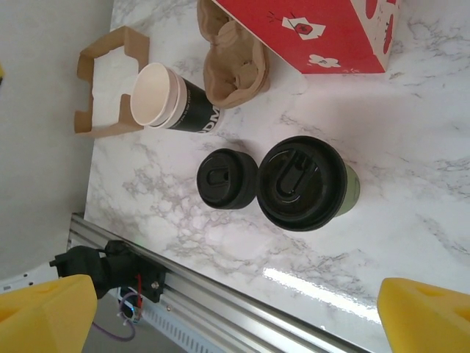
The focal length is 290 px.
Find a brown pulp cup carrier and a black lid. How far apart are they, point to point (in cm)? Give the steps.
Brown pulp cup carrier: at (237, 62), depth ≈ 44.5 cm
Black lid: at (302, 180), depth ≈ 25.1 cm
Gap in the image plane ≈ 18.8 cm
Depth gap = 44.5 - 25.1 = 19.4 cm
Total distance = sqrt(gap in the image plane^2 + depth gap^2) = sqrt(18.8^2 + 19.4^2) = 27.0 cm
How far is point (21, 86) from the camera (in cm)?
65.9
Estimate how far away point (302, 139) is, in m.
0.265
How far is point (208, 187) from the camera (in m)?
0.419
